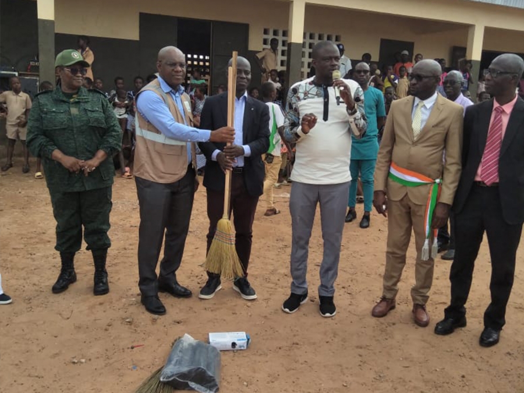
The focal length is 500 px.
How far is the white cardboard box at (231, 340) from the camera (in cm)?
349.2
